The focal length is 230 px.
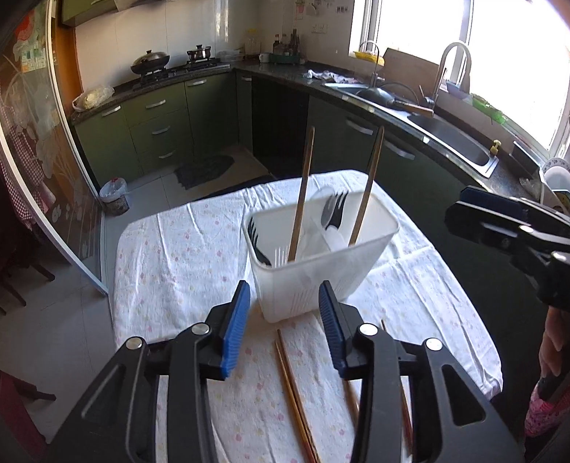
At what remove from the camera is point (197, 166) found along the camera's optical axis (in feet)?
5.638

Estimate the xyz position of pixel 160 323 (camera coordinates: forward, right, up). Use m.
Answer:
(0.268, -0.179, -0.132)

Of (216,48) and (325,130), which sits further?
(216,48)

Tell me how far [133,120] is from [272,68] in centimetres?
102.3

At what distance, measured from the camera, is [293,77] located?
3.196 feet

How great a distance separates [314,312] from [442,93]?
119.4 cm

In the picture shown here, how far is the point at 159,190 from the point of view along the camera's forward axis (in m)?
1.527

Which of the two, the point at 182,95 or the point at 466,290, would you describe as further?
the point at 182,95

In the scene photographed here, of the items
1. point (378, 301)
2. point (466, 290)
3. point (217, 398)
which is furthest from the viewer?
point (466, 290)

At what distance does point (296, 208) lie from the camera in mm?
211

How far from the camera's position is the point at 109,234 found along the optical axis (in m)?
1.221

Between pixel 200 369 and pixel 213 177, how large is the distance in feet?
5.579

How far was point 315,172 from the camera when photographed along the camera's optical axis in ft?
3.663

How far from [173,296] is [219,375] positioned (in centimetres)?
27.3

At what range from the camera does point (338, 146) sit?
2.897ft

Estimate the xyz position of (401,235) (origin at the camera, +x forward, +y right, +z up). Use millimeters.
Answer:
(399, 229, -8)

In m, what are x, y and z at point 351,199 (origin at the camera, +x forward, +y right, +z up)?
(0.231, 0.071, 0.034)

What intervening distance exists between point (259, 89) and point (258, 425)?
1.502 meters

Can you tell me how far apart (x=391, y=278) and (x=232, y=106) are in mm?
1718

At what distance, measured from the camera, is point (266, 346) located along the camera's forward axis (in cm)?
26.2

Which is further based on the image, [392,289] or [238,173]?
[238,173]

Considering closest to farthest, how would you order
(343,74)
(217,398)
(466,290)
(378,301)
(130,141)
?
(217,398) < (378,301) < (466,290) < (343,74) < (130,141)

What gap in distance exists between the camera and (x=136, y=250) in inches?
13.56
